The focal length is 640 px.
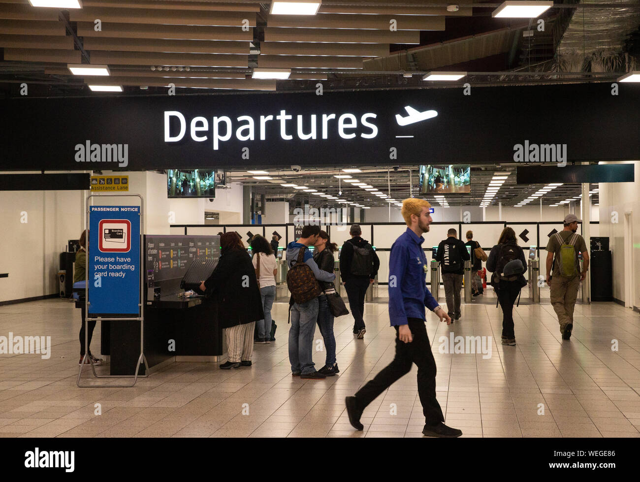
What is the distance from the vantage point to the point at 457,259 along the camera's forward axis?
11.1 meters

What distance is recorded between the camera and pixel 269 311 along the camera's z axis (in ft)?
29.1

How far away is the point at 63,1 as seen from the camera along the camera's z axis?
16.0ft

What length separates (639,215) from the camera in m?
12.0

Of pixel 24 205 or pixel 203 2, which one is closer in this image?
pixel 203 2

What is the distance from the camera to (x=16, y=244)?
15.0 m

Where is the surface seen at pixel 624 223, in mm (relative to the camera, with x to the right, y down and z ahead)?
(6340, -368, 13242)

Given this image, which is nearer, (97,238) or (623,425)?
(623,425)

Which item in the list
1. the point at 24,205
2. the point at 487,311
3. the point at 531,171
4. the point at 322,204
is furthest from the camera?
the point at 322,204

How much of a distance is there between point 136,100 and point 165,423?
3.53m

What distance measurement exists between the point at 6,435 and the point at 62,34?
357 centimetres

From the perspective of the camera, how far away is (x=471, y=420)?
186 inches

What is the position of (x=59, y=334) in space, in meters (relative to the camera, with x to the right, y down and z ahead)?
(-3.98, 1.43, 9.72)

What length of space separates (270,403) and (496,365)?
113 inches

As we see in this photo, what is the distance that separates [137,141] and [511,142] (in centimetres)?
382

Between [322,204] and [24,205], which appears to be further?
[322,204]

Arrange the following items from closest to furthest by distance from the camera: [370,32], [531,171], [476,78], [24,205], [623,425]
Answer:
[623,425] < [370,32] < [531,171] < [476,78] < [24,205]

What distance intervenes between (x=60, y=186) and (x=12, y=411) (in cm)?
284

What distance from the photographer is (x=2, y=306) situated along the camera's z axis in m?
14.4

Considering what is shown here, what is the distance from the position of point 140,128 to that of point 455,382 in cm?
410

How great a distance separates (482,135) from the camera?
20.9 feet

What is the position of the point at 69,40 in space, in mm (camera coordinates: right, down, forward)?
(-2399, -1925, 6105)
